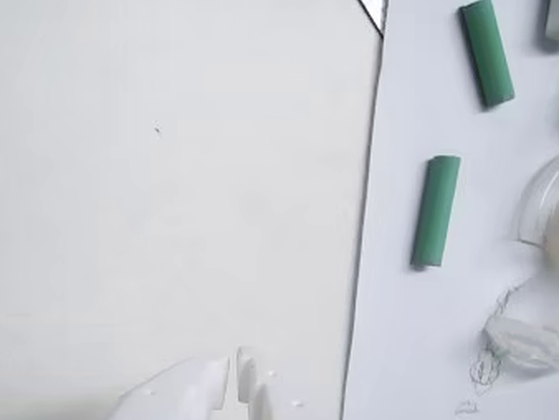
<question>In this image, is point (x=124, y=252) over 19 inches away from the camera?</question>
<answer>No.</answer>
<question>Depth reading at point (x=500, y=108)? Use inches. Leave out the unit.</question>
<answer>9.9</answer>
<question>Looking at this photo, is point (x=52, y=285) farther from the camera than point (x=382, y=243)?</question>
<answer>No.</answer>
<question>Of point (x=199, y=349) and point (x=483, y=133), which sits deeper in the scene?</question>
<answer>point (x=483, y=133)</answer>
